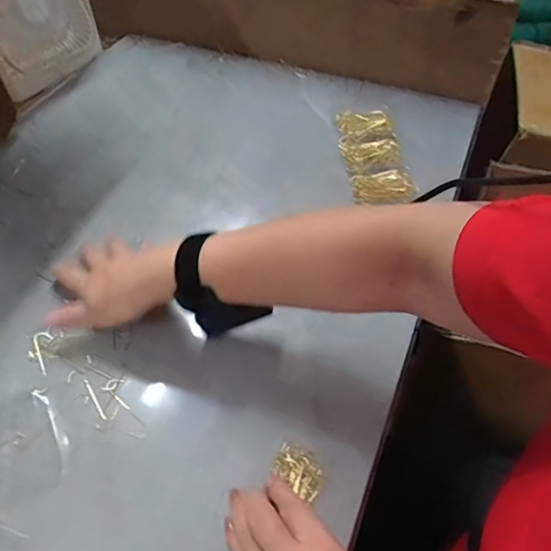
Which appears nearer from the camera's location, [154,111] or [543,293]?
[543,293]

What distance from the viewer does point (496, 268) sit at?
0.28 metres

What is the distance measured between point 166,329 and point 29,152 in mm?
360

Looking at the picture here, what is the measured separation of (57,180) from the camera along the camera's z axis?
64.2cm

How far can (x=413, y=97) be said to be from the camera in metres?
0.76

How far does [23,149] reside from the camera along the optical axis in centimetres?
68.2

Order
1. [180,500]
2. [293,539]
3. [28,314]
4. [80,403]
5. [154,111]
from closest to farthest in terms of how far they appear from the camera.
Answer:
1. [293,539]
2. [180,500]
3. [80,403]
4. [28,314]
5. [154,111]

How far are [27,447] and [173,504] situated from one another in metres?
0.13

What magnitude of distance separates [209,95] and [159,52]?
184 millimetres

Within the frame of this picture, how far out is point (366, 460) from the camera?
16.08 inches

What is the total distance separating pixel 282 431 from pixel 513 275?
241 mm

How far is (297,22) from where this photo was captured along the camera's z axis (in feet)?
2.70

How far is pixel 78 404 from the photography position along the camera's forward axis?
44.2cm

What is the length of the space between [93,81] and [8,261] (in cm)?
40.4

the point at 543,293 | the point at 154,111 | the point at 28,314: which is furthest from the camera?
the point at 154,111

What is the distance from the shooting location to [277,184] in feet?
2.12

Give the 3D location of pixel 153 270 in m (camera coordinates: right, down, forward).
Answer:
(-0.098, -0.004, 0.409)

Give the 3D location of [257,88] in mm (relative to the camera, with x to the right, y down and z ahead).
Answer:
(-28, -294, 805)

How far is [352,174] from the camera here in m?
0.64

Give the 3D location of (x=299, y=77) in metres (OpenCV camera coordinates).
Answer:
(0.039, -0.318, 0.818)

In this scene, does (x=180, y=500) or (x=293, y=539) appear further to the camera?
(x=180, y=500)

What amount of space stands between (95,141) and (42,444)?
43.3 centimetres

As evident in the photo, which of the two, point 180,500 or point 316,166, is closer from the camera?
point 180,500
